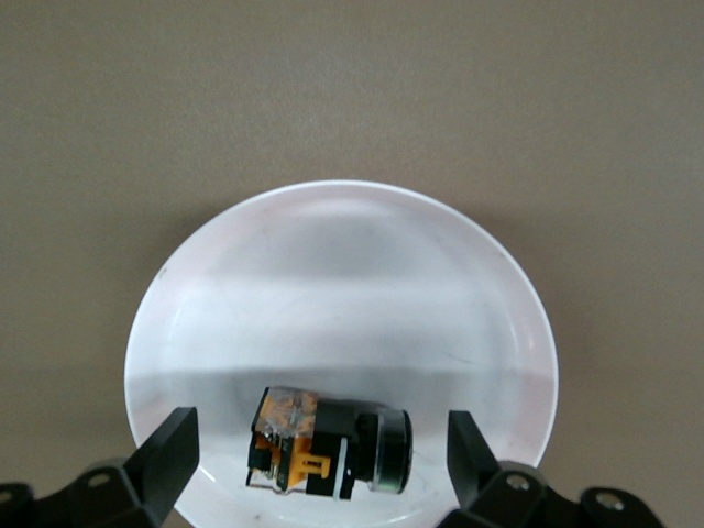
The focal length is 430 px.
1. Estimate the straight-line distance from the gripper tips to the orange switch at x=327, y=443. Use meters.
0.012 m
